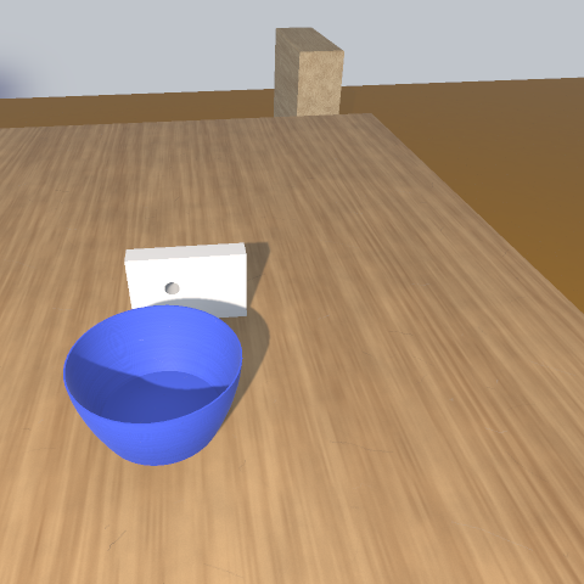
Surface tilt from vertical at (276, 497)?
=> 90°
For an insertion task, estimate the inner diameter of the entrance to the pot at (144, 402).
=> 119 mm
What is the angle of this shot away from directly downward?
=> 55°
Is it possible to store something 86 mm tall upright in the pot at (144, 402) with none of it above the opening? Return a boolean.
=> false
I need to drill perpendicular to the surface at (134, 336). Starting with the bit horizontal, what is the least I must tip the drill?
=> 14°
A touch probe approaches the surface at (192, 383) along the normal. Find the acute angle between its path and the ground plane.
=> 90°
